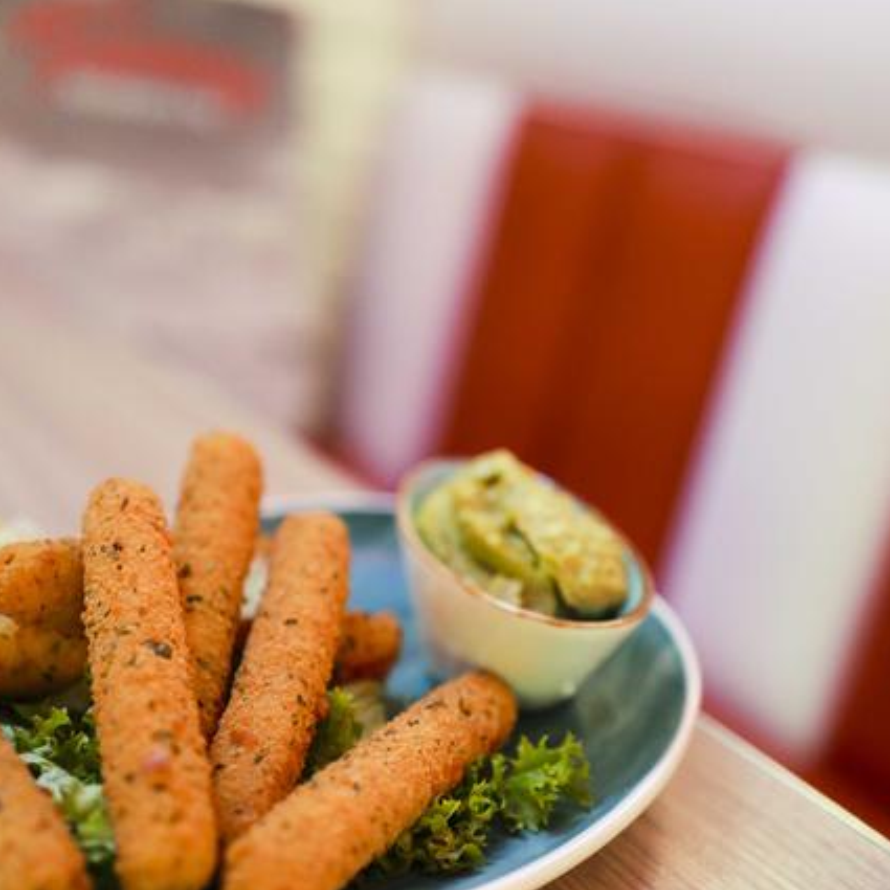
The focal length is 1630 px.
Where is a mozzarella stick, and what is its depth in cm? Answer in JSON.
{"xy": [143, 702], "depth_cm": 35.8}
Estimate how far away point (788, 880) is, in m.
0.411
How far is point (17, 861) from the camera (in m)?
0.320
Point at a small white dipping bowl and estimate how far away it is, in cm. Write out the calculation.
Pixel: (503, 623)
Opposite edges: (403, 555), (599, 666)
Span in pixels = √((599 − 403)² + (666 − 555)²) = 225 px
Real span ≈ 6.4 cm
Distance = focal length × real span ÷ span in pixels = 1630 × 6.4 ÷ 225 = 46.4 cm
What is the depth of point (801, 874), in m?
0.414
